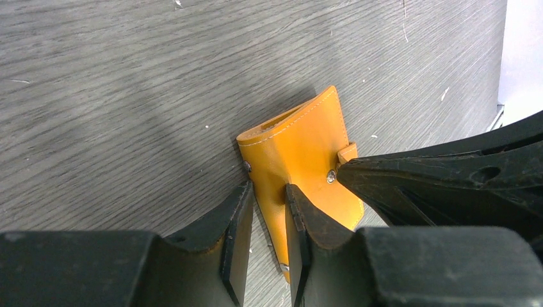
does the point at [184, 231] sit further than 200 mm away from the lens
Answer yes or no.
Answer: No.
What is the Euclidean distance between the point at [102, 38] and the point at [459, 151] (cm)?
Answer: Around 15.0 cm, point to point.
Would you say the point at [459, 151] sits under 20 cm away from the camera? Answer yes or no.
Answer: Yes.
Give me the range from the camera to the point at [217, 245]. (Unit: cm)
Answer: About 6.7 cm from the camera.
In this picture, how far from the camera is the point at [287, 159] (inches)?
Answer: I'd say 5.7 in.
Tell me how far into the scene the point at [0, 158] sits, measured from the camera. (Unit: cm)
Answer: About 8.5 cm.
